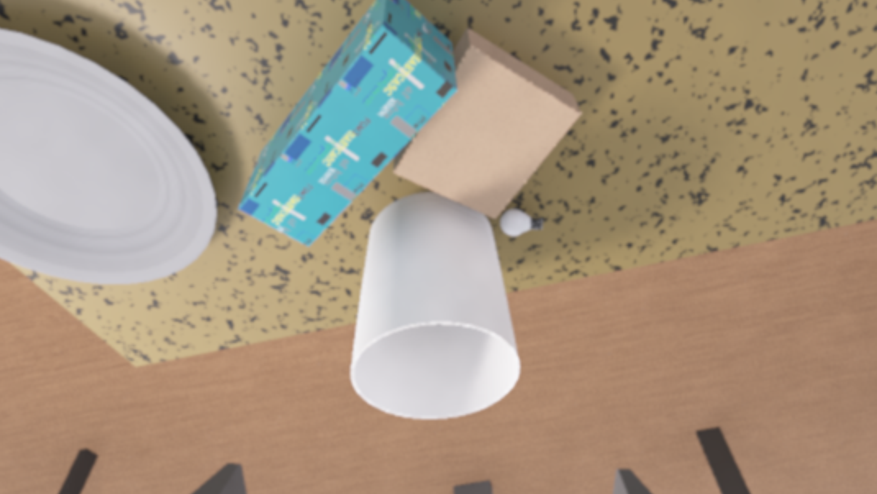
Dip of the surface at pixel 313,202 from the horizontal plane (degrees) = 0
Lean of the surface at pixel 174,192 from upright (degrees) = 69
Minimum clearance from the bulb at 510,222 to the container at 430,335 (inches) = 0.4
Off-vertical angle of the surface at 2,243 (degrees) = 63
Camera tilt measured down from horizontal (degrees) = 48
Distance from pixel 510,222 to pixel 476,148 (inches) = 3.6
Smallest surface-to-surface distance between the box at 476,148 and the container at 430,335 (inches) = 0.5
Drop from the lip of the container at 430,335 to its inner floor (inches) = 5.9
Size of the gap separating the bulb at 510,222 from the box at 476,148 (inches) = 0.7
